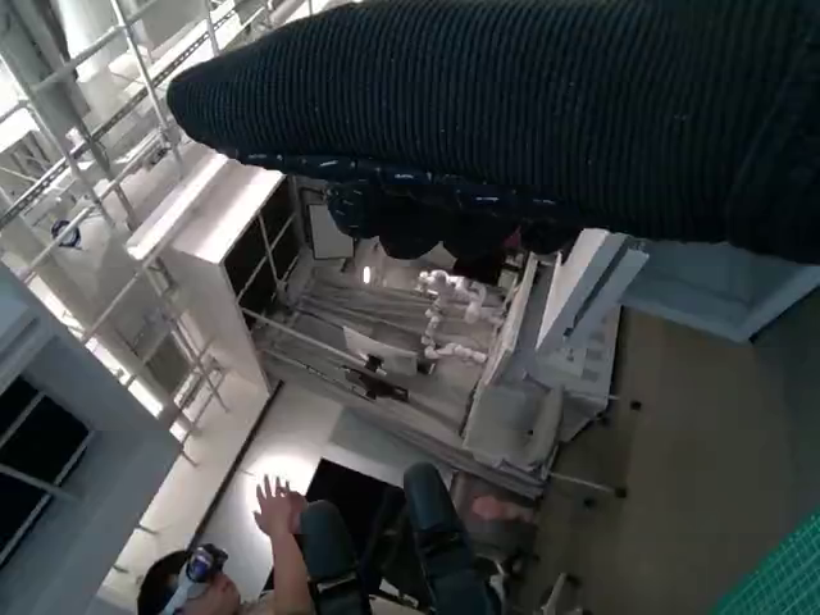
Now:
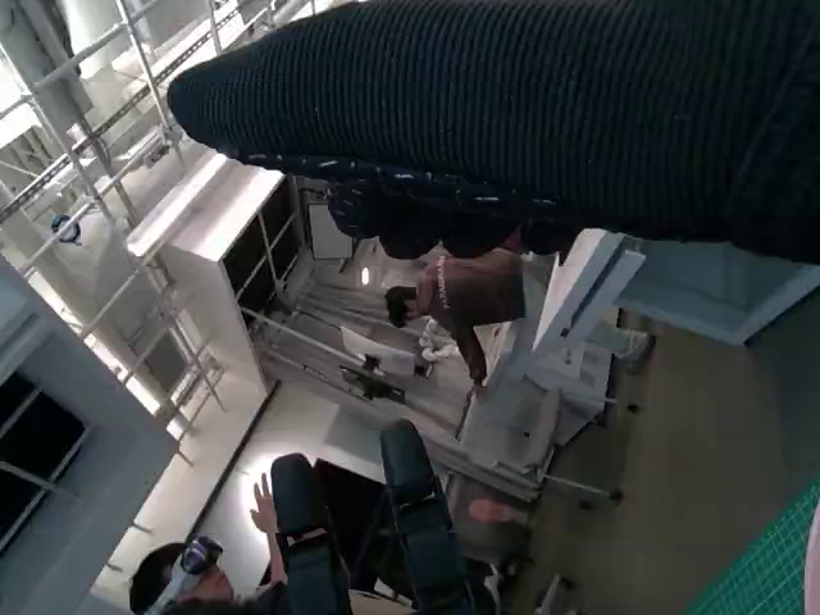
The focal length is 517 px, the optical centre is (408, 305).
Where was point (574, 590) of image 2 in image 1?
[580, 588]
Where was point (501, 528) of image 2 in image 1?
[506, 527]
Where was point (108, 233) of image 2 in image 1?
[108, 237]
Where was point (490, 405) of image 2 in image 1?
[493, 403]
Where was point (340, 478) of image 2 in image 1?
[346, 479]
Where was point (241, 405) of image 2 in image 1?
[244, 406]
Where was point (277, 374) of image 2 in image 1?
[279, 375]
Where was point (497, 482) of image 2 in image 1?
[502, 480]
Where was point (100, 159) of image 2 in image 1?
[99, 162]
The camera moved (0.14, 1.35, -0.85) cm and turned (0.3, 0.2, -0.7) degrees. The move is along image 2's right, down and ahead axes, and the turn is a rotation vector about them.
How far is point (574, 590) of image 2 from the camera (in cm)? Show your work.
Same point in image 1: (580, 588)
Lens distortion: small
Corrected for the turn = (580, 588) rotated by (-0.3, -0.2, 0.7) degrees = (575, 593)
Parallax in y = 593 − 590 = 3 px, too small to triangulate
Depth ≈ 262.8 cm
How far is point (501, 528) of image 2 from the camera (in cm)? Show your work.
Same point in image 1: (506, 527)
Lens distortion: small
Corrected for the turn = (506, 527) rotated by (-0.3, -0.2, 0.7) degrees = (502, 531)
Parallax in y = 531 − 528 = 3 px, too small to triangulate
Depth ≈ 389.6 cm
